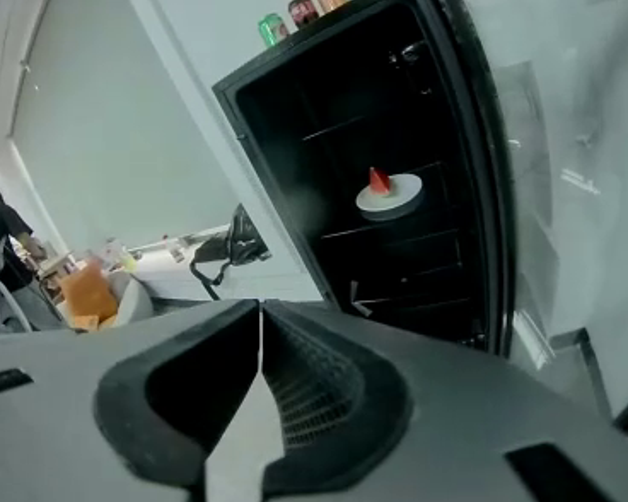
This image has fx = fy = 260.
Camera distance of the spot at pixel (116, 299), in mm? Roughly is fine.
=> 1729 mm
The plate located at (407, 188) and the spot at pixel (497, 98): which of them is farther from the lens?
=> the plate located at (407, 188)
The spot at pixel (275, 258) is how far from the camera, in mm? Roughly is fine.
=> 1213 mm
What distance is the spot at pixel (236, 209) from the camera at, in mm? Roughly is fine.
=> 1180 mm
